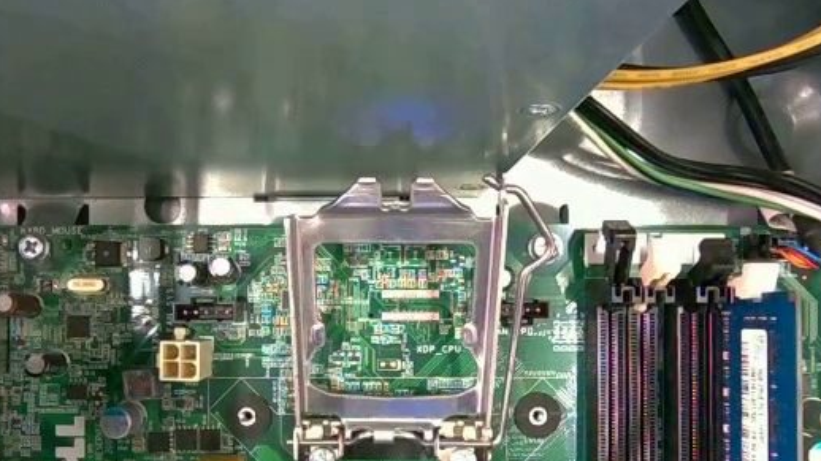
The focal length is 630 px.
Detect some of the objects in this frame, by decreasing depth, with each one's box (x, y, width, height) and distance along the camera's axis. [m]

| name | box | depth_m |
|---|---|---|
| cylindrical capacitor | [208, 255, 33, 29] | 0.159 |
| cylindrical capacitor | [176, 261, 33, 24] | 0.159 |
| metal CPU socket bracket | [285, 177, 222, 281] | 0.158 |
| cylindrical capacitor | [100, 399, 47, 41] | 0.157 |
| cylindrical capacitor | [24, 350, 46, 27] | 0.152 |

